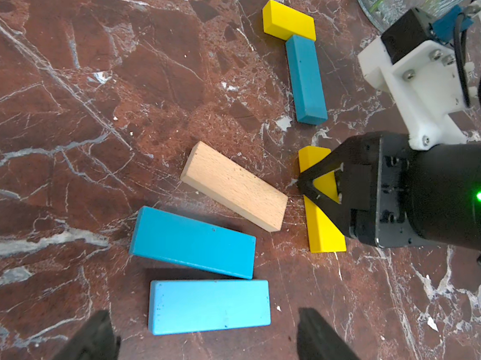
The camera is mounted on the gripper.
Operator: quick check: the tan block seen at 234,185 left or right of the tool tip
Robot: right
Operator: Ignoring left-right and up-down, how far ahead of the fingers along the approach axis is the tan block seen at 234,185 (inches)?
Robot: 5.1 inches
